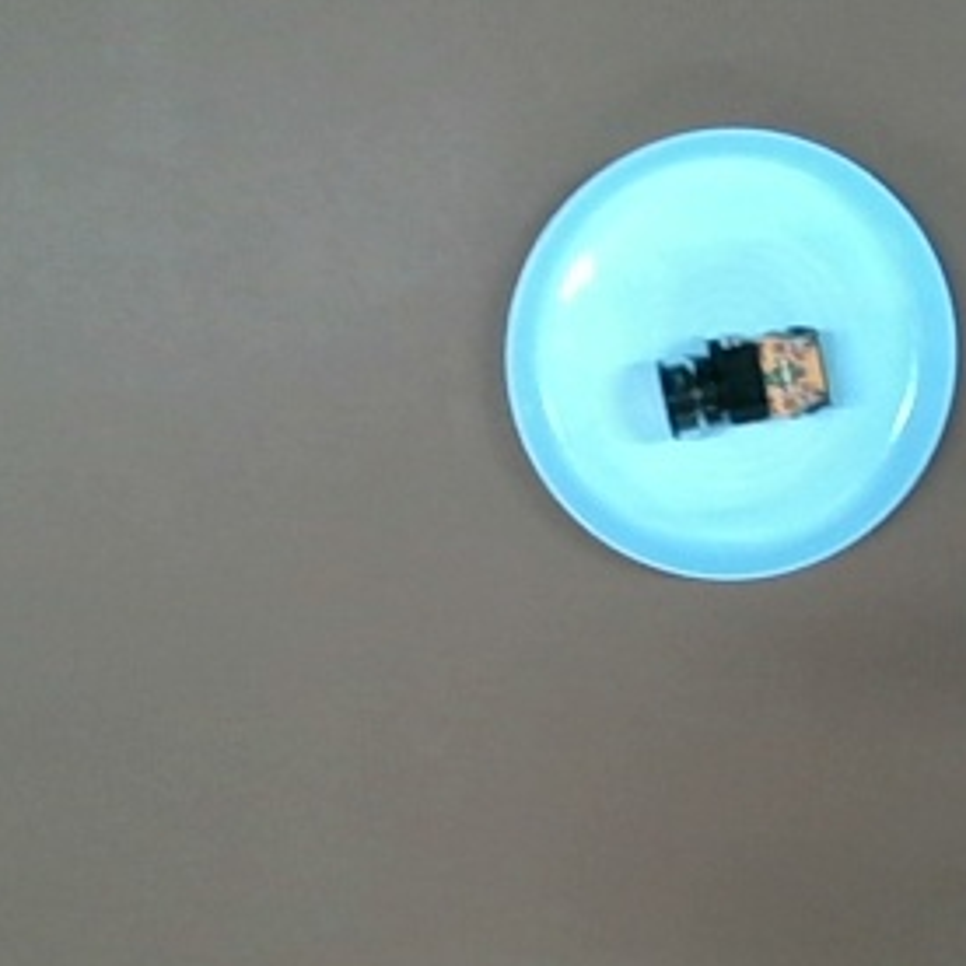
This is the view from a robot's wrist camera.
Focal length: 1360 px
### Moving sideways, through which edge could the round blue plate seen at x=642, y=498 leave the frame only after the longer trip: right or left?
Left

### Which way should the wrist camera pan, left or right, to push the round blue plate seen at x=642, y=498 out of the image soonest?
Left

